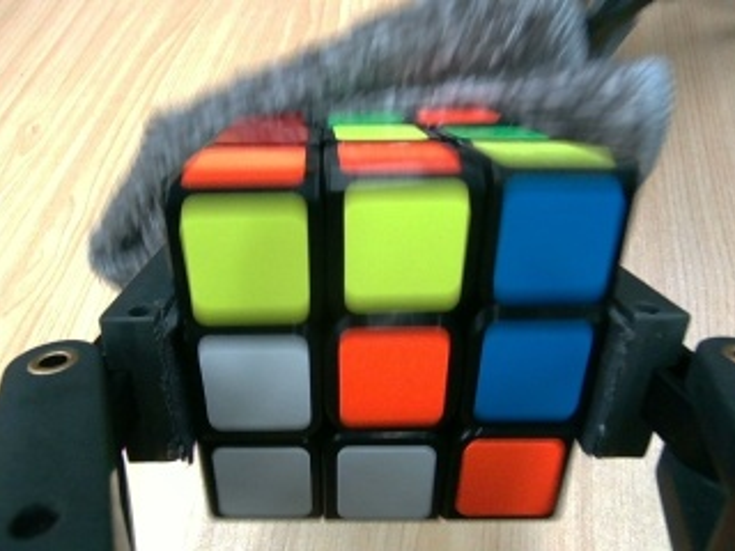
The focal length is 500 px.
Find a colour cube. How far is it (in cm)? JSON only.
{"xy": [396, 239], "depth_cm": 6.6}
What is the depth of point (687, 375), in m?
0.072
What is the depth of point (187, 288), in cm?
7.0
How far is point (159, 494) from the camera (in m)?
0.190
